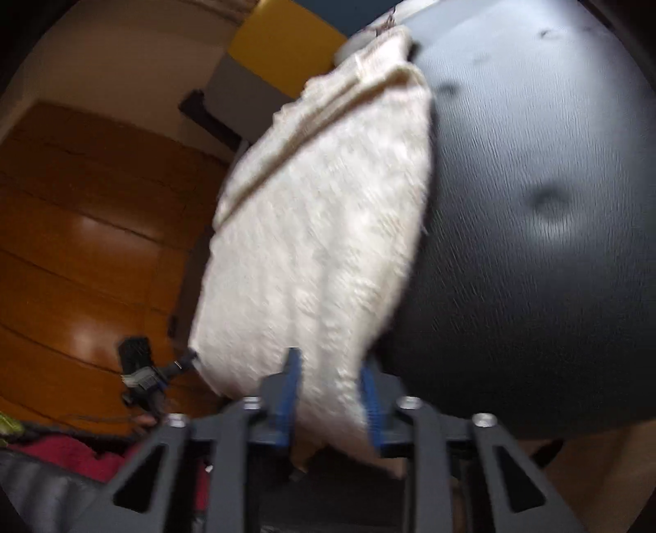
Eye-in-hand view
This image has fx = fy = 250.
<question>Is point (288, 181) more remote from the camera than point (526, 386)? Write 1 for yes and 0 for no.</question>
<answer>1</answer>
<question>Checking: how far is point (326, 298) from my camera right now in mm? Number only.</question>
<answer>147</answer>
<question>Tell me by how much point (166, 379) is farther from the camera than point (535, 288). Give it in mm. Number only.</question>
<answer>247</answer>
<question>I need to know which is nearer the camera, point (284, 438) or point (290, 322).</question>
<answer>point (284, 438)</answer>
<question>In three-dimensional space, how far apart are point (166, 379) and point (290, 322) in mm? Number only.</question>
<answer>296</answer>
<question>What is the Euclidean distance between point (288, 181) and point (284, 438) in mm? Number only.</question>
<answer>262</answer>
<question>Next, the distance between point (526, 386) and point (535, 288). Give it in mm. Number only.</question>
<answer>39</answer>
